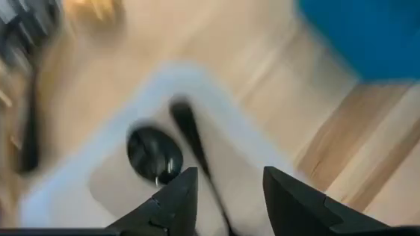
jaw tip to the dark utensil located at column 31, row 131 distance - 6.3 in
